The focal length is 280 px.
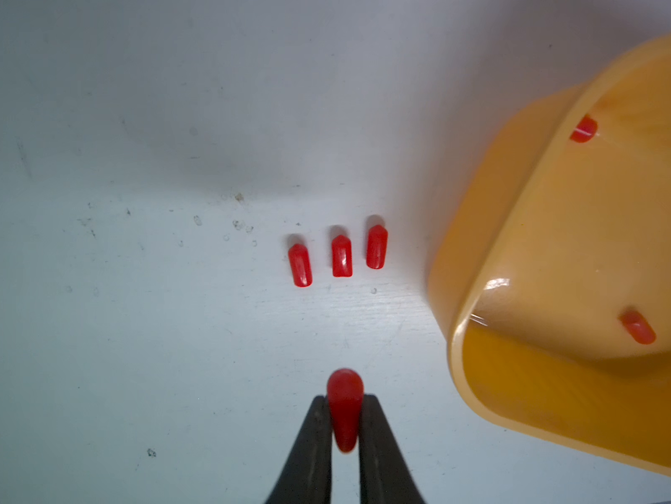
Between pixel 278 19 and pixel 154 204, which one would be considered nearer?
pixel 278 19

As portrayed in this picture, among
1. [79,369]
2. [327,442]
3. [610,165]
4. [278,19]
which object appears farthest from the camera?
[79,369]

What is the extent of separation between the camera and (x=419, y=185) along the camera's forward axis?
162mm

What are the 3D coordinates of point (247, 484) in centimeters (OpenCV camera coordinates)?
(-7.0, 17.4, 23.1)

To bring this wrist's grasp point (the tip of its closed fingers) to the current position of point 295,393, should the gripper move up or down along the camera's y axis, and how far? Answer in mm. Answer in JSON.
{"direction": "down", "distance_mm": 46}

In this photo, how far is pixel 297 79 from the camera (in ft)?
0.475

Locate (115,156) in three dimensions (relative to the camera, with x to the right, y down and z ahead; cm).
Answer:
(-11.6, -4.7, 15.4)

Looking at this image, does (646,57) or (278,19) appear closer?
(646,57)

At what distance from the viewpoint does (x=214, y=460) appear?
22.2 cm

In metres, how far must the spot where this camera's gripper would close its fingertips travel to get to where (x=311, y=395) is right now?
0.123

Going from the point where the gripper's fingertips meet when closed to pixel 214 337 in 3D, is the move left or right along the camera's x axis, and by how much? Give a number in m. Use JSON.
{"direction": "left", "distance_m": 0.083}

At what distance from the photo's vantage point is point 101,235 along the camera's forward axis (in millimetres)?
166

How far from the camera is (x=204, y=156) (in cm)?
15.5

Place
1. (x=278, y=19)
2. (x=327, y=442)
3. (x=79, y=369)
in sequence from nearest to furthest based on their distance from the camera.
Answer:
(x=327, y=442) < (x=278, y=19) < (x=79, y=369)

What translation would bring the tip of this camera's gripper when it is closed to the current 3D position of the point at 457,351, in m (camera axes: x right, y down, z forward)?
(0.048, -0.009, 0.024)

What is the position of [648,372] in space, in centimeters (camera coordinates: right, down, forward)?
(23.7, 8.5, 20.3)

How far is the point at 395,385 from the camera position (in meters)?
0.207

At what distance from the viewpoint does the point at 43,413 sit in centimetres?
20.2

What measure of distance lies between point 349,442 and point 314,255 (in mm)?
102

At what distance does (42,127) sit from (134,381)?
149 millimetres

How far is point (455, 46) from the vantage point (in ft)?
0.464

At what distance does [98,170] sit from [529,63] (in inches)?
9.29

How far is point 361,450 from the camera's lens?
0.076 m

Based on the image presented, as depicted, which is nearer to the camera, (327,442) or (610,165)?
(327,442)

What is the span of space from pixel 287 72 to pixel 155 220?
106mm

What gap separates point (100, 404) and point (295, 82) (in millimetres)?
235
